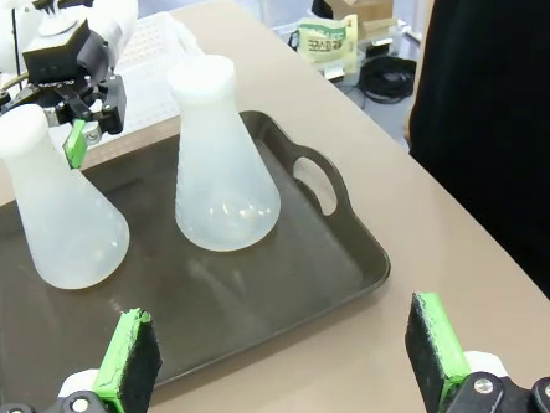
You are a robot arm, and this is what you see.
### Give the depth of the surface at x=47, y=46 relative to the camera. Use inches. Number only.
14.3

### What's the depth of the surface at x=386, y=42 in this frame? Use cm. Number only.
223.8

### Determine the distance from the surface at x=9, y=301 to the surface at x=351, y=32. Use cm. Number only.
192.0

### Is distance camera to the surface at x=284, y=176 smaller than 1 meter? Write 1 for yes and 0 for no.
1

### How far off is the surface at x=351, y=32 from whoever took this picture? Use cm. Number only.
197.5

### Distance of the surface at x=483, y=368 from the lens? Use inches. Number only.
3.8

